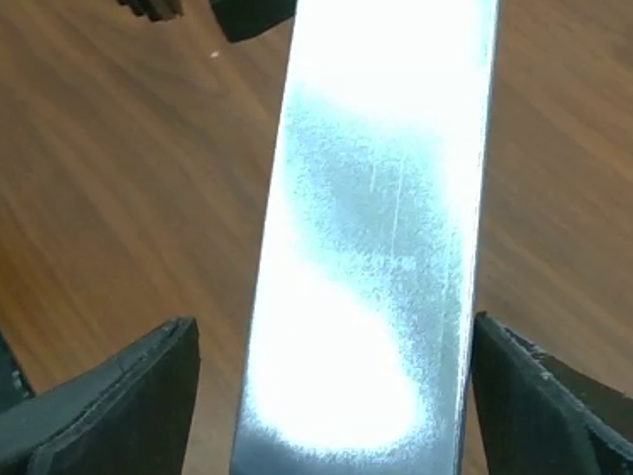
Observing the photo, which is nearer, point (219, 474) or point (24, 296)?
point (219, 474)

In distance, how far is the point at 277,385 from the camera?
118 millimetres

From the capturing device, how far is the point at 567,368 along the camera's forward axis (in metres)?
0.107

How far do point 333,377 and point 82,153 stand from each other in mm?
335

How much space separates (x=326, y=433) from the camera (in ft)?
0.374

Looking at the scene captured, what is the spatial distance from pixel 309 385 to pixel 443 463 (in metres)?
0.026

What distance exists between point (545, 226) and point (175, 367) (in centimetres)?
24.7

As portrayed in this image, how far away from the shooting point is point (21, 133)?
0.426m

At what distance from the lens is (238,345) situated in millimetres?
337

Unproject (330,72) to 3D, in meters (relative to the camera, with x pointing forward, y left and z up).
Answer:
(0.127, -0.003, 0.031)

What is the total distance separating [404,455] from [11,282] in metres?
0.329

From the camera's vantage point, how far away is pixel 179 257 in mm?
365

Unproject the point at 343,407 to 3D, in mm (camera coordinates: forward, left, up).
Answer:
(115, -5, -29)

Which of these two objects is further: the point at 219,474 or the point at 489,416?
the point at 219,474

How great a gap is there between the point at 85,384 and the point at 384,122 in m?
0.068

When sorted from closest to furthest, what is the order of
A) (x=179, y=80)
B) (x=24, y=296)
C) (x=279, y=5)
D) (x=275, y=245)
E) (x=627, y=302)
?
(x=275, y=245) < (x=279, y=5) < (x=627, y=302) < (x=24, y=296) < (x=179, y=80)

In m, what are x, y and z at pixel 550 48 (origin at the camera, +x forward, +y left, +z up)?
(0.372, -0.132, 0.106)

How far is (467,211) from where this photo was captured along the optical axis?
0.117 m

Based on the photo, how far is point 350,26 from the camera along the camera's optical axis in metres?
0.128

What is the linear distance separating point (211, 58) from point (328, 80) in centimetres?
31.1

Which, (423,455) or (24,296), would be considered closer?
(423,455)

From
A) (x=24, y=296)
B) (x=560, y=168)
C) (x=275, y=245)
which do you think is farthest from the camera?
(x=24, y=296)

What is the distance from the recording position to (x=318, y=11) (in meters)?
0.129
